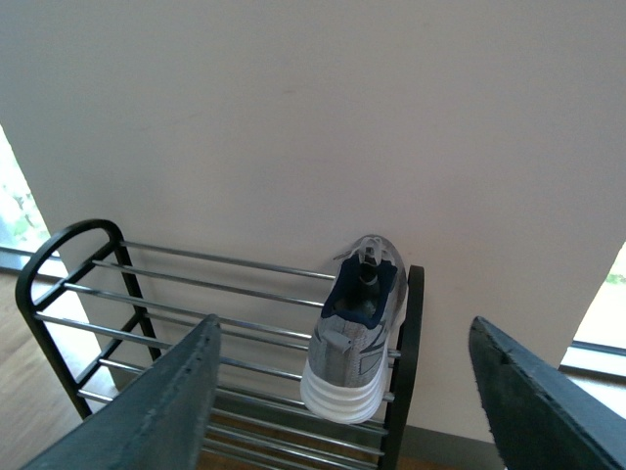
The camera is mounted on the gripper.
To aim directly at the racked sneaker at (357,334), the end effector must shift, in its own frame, down.
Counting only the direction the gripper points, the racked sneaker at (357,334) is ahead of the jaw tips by 6.9 in.
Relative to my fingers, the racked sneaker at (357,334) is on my right.
